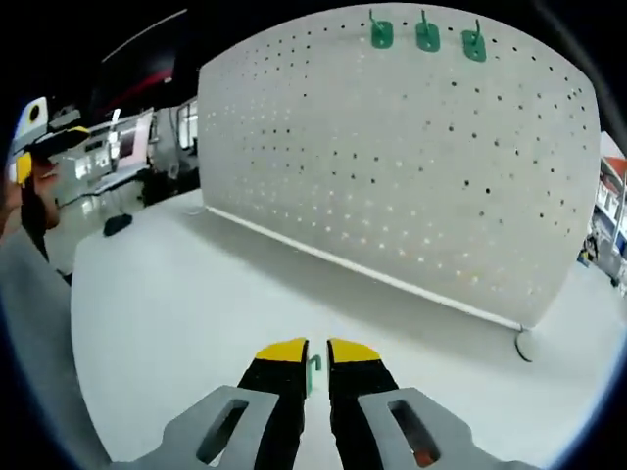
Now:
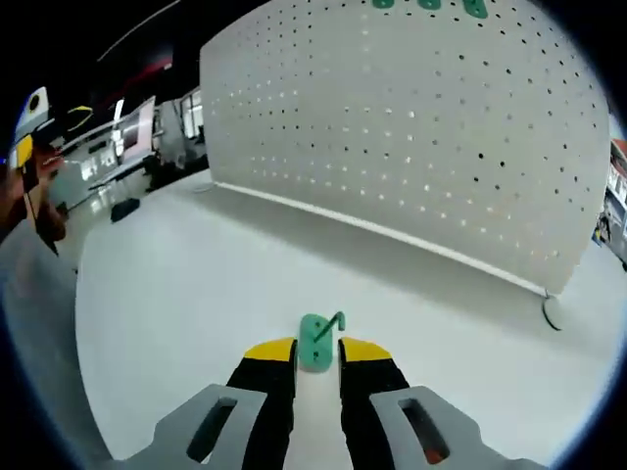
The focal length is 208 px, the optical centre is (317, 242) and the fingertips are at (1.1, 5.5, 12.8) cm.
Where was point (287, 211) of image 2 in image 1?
[274, 245]
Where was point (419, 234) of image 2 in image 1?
[400, 275]
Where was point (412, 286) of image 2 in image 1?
[388, 326]
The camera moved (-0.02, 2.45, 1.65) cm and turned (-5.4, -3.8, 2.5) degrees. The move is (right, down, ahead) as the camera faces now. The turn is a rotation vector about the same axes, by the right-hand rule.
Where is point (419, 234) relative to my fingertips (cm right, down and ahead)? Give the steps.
Same point in image 1: (400, 275)
Lens distortion: too large to triangulate
Estimated depth ≈ 23.0 cm
Right of the camera ≈ 12.4 cm
Down from the camera ≈ -0.9 cm
From the fingertips = (right, down, depth) - fingertips = (12.4, -0.9, 23.0) - (1.1, 5.5, 12.8) = (11.3, -6.4, 10.2) cm
If I closed now, would that point be between the fingertips? no
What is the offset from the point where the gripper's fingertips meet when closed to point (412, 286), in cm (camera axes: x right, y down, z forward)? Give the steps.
Same point in image 1: (388, 326)
Lens distortion: too large to triangulate
Estimated depth ≈ 18.4 cm
Right of the camera ≈ 9.3 cm
Down from the camera ≈ 4.3 cm
From the fingertips = (right, down, depth) - fingertips = (9.3, 4.3, 18.4) - (1.1, 5.5, 12.8) = (8.2, -1.2, 5.6) cm
If I closed now, would that point be between the fingertips? no
